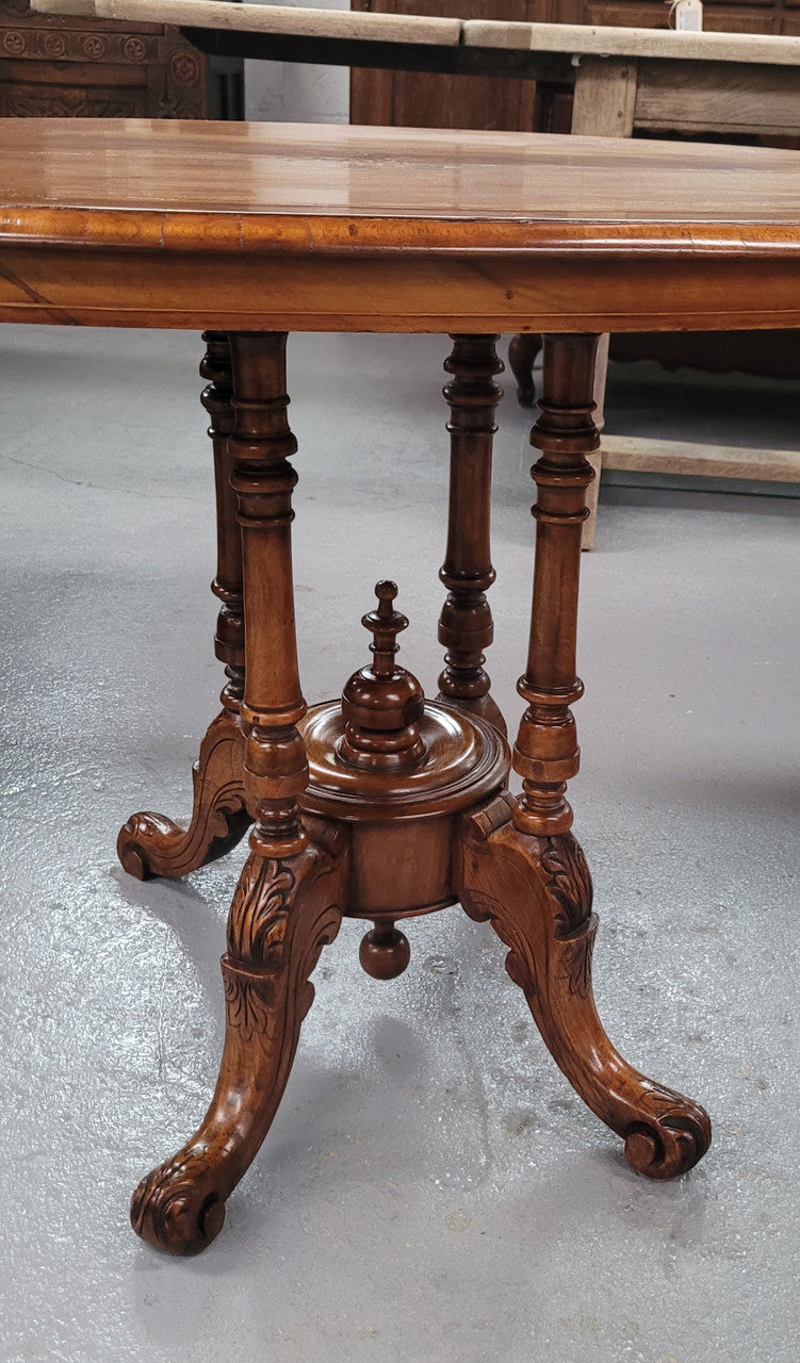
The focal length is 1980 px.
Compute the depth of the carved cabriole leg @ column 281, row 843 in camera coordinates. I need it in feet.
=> 4.6 feet
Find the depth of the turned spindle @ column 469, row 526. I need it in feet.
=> 5.3 feet
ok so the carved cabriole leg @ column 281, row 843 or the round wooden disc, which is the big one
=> the carved cabriole leg
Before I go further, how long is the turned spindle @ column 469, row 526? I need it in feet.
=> 1.0 feet
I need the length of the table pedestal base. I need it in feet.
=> 2.3 feet
